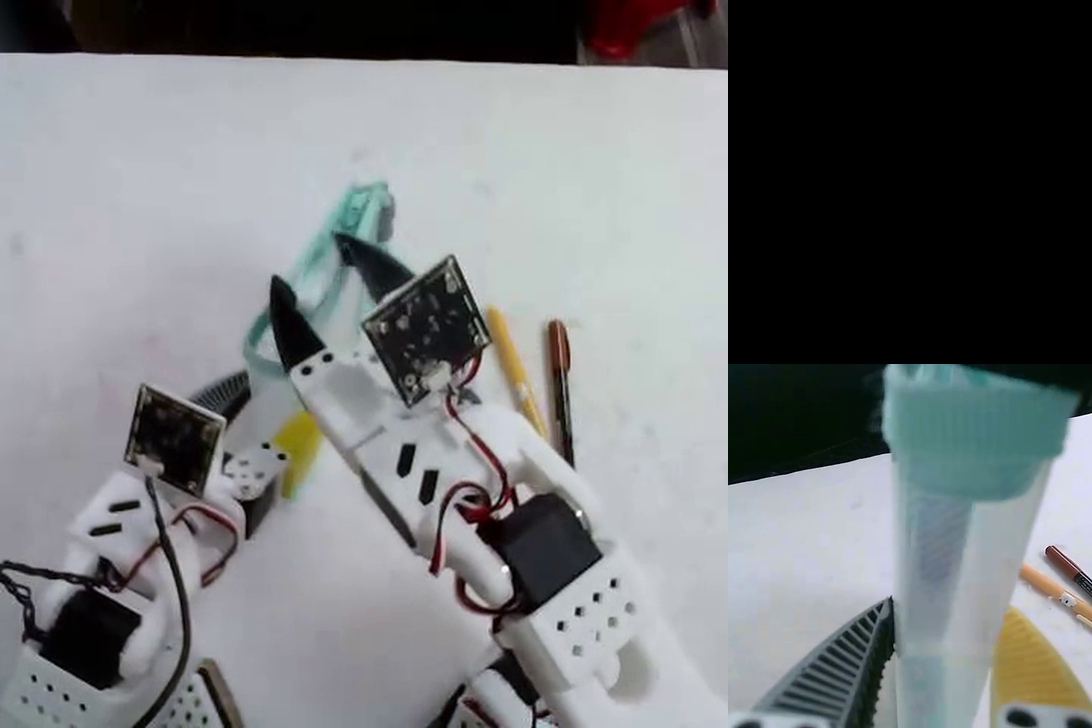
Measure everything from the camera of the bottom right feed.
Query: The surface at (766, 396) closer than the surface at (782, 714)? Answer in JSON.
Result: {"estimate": false}
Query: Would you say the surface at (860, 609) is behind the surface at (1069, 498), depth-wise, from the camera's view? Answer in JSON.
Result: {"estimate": false}
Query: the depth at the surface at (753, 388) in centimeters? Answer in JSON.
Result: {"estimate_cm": 60.1}
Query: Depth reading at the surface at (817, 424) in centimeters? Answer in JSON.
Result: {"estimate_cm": 69.7}
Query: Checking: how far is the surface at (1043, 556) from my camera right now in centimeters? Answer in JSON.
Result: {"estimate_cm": 34.4}
